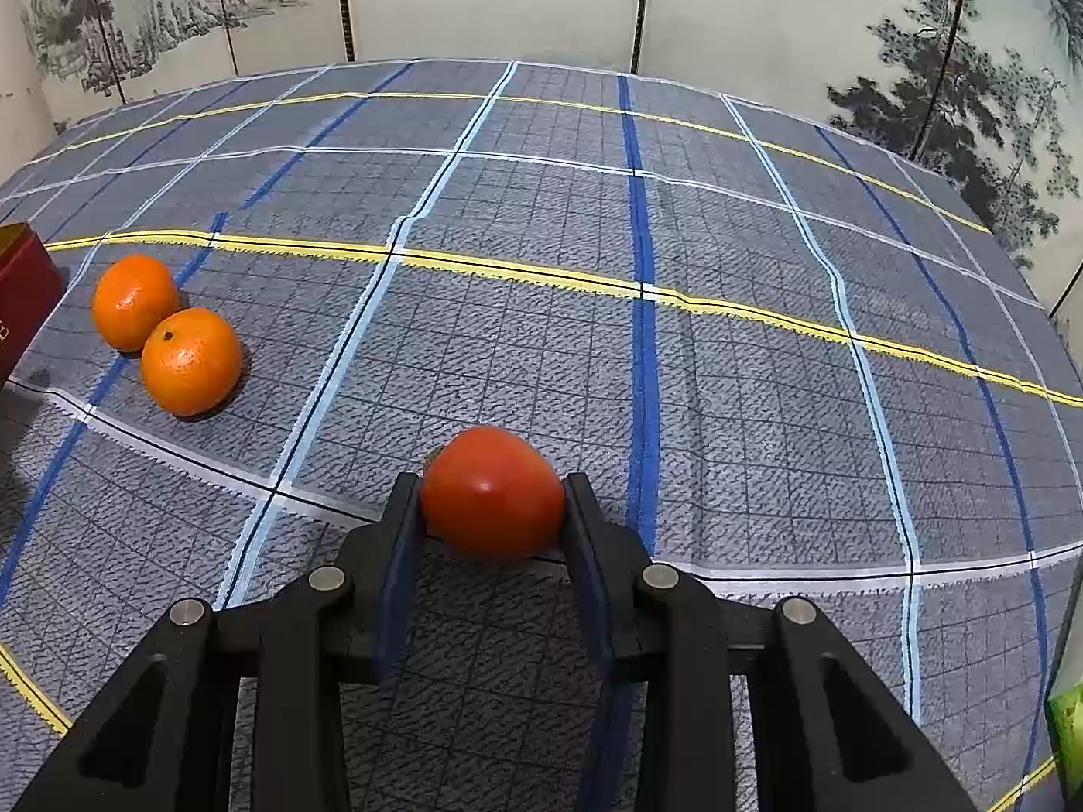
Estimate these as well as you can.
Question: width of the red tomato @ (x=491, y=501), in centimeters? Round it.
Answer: The red tomato @ (x=491, y=501): about 3 centimeters.

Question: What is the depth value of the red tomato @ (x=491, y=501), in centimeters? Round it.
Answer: Approximately 10 centimeters.

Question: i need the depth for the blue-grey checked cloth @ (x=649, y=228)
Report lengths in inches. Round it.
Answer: Close to 8 inches.

